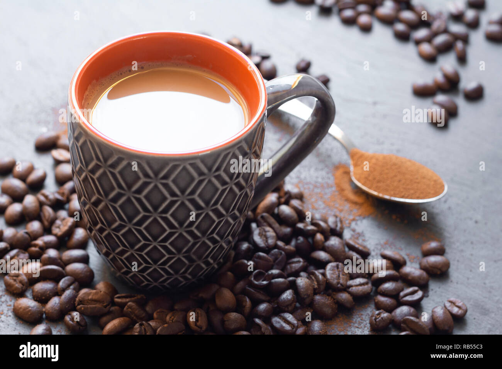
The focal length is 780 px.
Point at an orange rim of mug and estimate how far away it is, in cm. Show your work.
Position in the image: (181, 37)
Edge pixels: (70, 85), (265, 88)
Size in pixels = √((265 − 70)² + (88 − 85)²) = 195 px
True size ≈ 7.7 cm
Depth = focal length × true size / size in pixels = 780 × 7.7 / 195 = 30.8 cm
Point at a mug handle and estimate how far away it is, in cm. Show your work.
Position in the image: (302, 134)
Edge pixels: (252, 208), (312, 77)
Size in pixels = √((312 − 252)² + (208 − 77)²) = 144 px
True size ≈ 6.2 cm
Depth = focal length × true size / size in pixels = 780 × 6.2 / 144 = 33.6 cm
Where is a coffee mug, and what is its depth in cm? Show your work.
Position in the image: (186, 186)
Edge pixels: (105, 258), (258, 71)
Size in pixels = √((258 − 105)² + (258 − 71)²) = 242 px
True size ≈ 9.4 cm
Depth = focal length × true size / size in pixels = 780 × 9.4 / 242 = 30.3 cm
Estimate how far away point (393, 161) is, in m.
0.401
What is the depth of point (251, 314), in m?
0.338
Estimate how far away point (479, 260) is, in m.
0.377
